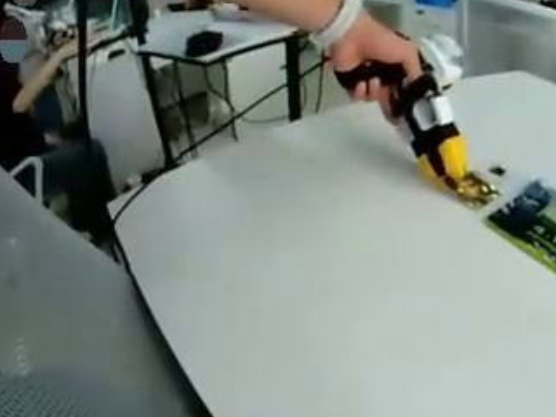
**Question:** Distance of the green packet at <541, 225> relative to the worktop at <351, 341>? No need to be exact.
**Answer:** 26cm

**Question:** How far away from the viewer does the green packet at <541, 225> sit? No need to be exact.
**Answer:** 33cm

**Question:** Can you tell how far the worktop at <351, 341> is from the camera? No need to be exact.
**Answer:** 26cm

